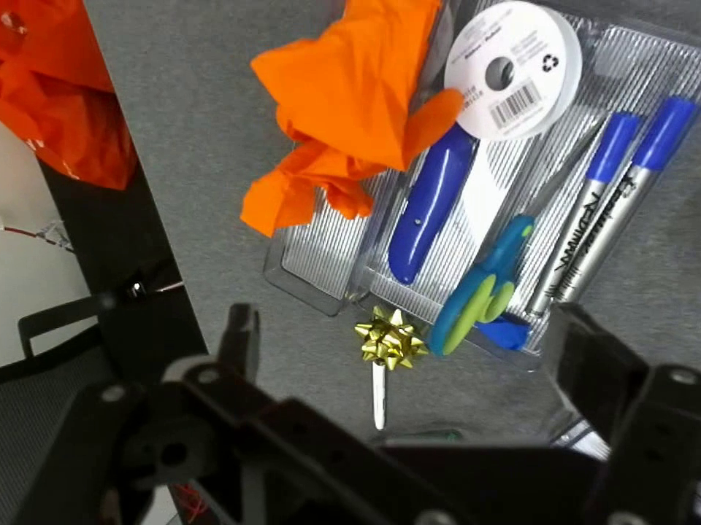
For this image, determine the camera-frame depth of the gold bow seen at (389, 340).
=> 503 mm
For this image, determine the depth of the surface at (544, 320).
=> 440 mm
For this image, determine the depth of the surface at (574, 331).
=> 149 mm
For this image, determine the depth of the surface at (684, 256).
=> 406 mm
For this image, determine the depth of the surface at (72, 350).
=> 1138 mm
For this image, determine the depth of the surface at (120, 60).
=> 562 mm
